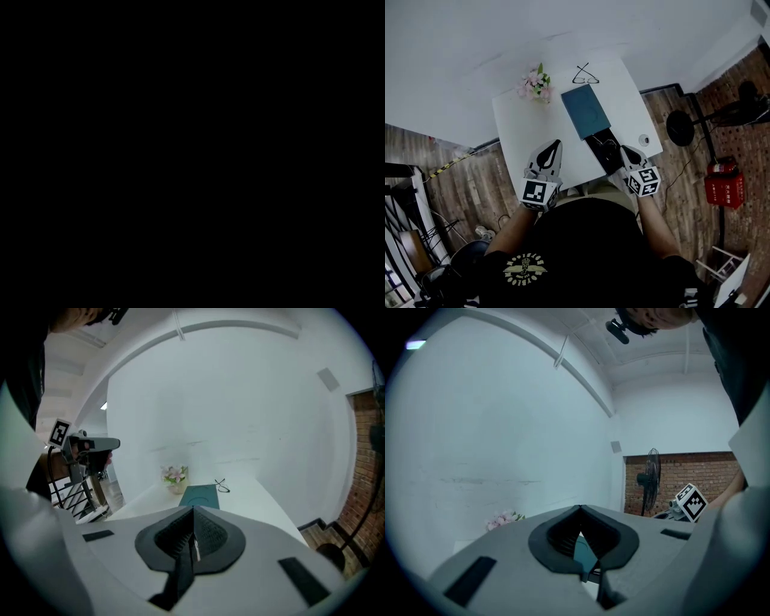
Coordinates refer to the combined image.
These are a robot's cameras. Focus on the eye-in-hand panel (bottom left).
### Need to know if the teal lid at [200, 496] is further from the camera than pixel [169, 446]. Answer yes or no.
no

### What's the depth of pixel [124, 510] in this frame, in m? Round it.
0.42 metres

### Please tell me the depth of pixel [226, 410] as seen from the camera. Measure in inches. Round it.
20 inches

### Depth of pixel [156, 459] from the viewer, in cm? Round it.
71 centimetres

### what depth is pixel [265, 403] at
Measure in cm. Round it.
43 centimetres

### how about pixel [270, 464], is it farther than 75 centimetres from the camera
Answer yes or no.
no

